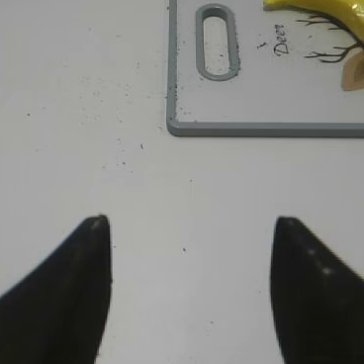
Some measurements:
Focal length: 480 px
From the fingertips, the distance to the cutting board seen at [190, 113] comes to 31.2 centimeters.
